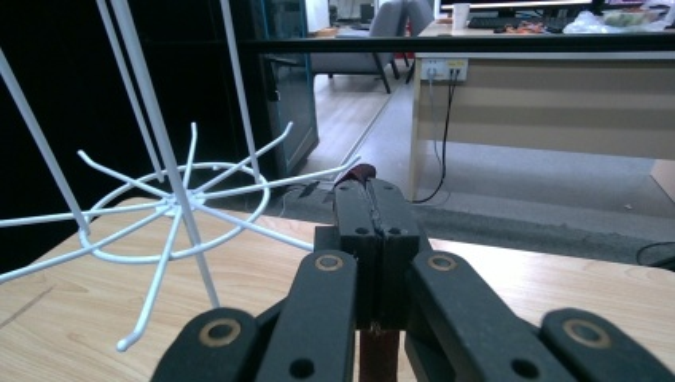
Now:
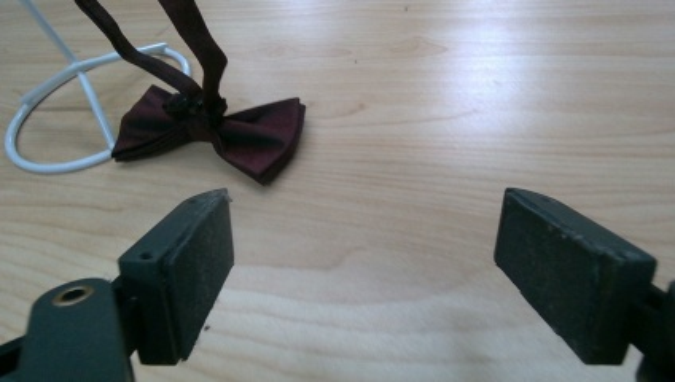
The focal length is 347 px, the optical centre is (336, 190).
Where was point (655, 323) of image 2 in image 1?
on the gripper
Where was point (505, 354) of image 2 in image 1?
out of view
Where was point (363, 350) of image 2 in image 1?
out of view
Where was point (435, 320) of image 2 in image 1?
out of view
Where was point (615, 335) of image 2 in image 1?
on the gripper
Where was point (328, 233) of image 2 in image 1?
out of view
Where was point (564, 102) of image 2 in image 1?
out of view
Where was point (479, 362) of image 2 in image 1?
out of view
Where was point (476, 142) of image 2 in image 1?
out of view
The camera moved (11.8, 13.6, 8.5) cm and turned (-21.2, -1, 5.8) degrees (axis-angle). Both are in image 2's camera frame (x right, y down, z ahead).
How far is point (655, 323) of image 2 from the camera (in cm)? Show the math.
Match in image 1: it moves with the camera, so can't triangulate
Estimated depth ≈ 6.0 cm
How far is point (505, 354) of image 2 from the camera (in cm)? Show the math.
Match in image 1: out of view, so can't triangulate
Estimated depth ≈ 12.3 cm
